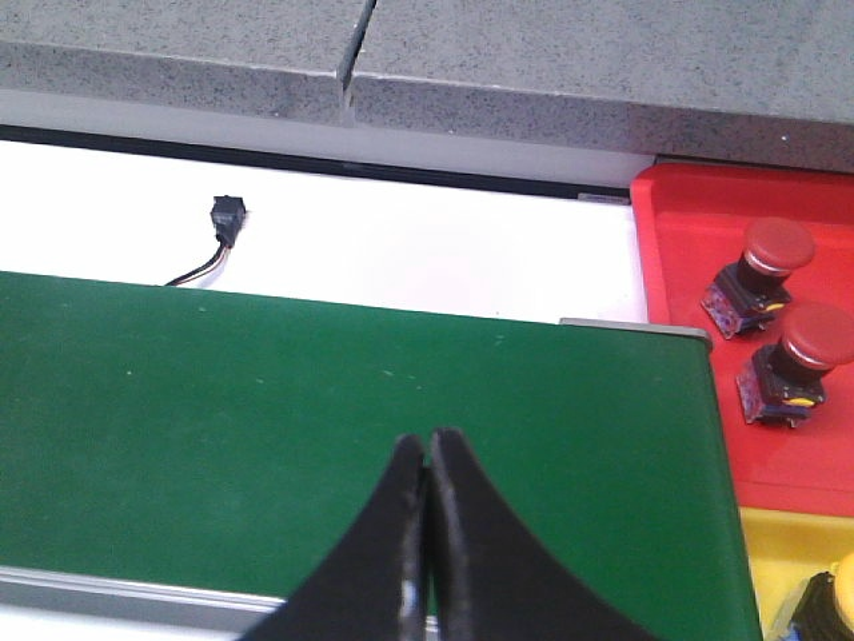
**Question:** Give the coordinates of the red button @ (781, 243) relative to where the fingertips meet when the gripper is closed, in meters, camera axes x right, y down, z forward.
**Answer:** [0.201, -0.067, 0.261]

